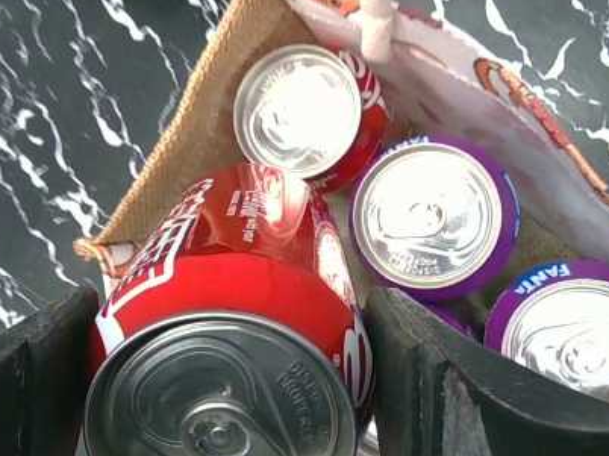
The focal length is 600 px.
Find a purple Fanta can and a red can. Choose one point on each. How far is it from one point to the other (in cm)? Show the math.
Purple Fanta can: pixel (434, 205), depth ~ 21.8 cm
Red can: pixel (312, 114), depth ~ 23.3 cm
Gap in the image plane ~ 5.6 cm
Depth gap = 23.3 - 21.8 = 1.5 cm
Straight-line distance = sqrt(gap in the image plane**2 + depth gap**2) = sqrt(5.6**2 + 1.5**2) = 5.8 cm
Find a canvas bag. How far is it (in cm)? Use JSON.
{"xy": [440, 76], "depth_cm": 21.9}
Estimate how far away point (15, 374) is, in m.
0.093
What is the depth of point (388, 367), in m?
0.122
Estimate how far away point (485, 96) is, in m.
0.206
